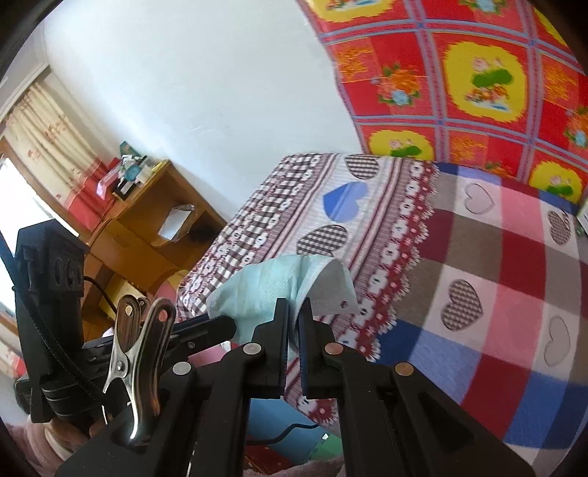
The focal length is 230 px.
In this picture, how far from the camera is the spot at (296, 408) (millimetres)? About 200 millimetres.
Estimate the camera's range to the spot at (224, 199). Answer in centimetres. About 103.5 centimetres.
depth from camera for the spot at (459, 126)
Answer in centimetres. About 22.0 centimetres.
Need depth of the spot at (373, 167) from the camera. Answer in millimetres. About 346 millimetres.
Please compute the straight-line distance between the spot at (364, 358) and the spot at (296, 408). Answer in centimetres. About 18.7 centimetres.
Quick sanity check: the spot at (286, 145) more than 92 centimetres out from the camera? No.
